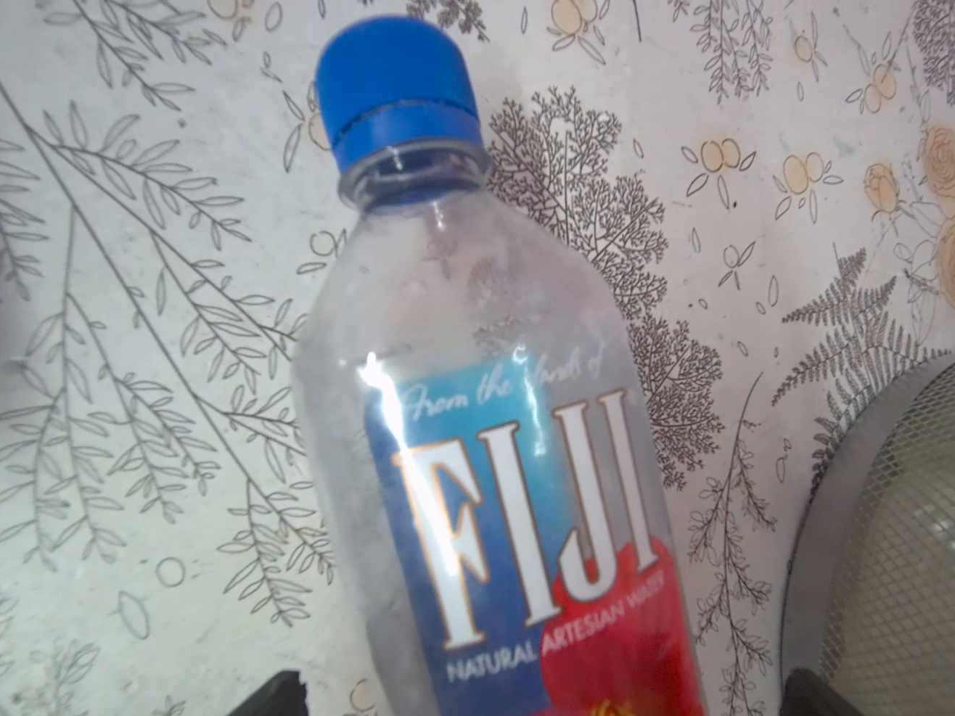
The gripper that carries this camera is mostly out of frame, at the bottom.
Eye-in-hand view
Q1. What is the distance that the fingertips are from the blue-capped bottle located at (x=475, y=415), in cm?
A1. 5.8

